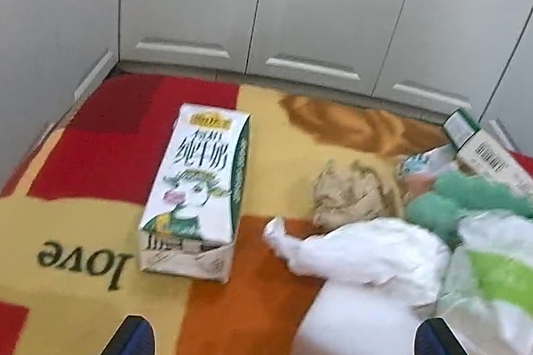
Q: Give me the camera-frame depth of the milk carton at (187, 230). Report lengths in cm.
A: Approx. 19.1 centimeters.
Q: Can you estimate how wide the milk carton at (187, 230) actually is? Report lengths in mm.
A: Approx. 47 millimeters.
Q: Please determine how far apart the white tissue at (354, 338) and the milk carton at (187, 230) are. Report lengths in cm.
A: Approx. 9.2 centimeters.
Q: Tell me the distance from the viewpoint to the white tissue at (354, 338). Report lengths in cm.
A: Approx. 17.4 centimeters.
